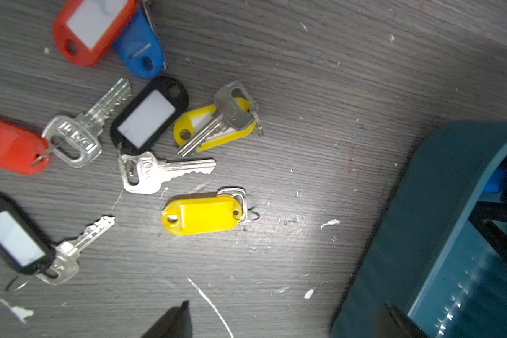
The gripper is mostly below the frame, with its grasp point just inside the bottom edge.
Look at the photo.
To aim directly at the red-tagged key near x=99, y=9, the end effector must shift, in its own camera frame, up.
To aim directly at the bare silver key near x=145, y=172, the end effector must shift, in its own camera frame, up.
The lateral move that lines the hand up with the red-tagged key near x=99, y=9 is 8.1 cm left.
